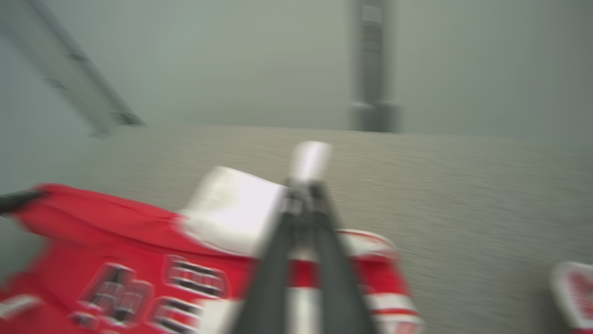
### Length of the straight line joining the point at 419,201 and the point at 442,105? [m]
0.351

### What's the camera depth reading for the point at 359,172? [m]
0.241

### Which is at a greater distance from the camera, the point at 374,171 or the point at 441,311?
point at 374,171

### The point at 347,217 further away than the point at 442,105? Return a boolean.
false

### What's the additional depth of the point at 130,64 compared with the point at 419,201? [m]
0.446

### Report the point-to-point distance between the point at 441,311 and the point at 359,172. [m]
0.133

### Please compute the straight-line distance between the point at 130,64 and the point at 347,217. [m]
0.773

